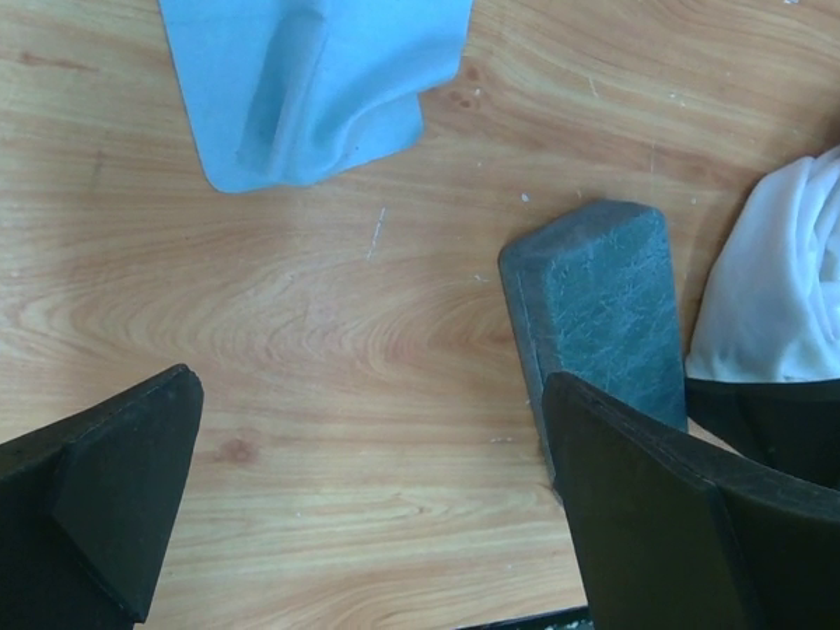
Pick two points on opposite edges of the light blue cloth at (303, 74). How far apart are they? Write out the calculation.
Real size ≈ 9.5 cm
Edge pixels: (178, 74), (454, 74)
Size in the image = 454 − 178 = 276 px
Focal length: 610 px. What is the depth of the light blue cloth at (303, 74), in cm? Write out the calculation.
Distance = focal length × real size ÷ size in the image = 610 × 9.5 ÷ 276 = 21.0 cm
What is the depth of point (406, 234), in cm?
24.6
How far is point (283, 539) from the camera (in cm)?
26.9
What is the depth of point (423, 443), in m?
0.283
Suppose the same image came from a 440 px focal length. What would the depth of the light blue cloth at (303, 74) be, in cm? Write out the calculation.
Distance = focal length × real size ÷ size in the image = 440 × 9.5 ÷ 276 = 15.1 cm
